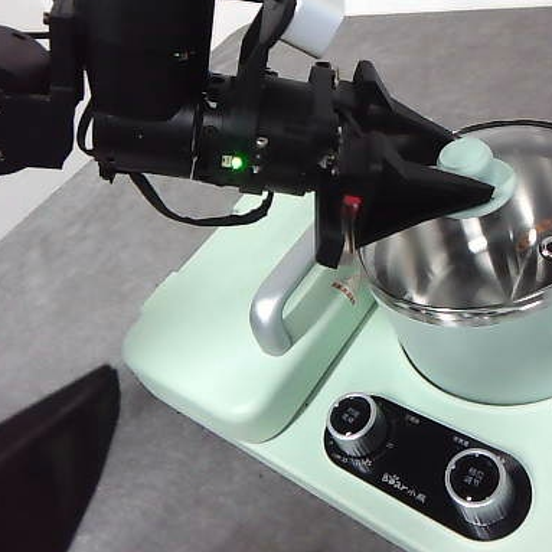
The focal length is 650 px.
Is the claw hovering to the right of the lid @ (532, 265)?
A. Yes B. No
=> B
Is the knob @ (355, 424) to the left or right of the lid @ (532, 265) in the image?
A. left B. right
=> A
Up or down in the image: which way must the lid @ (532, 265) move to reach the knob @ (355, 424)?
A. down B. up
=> A
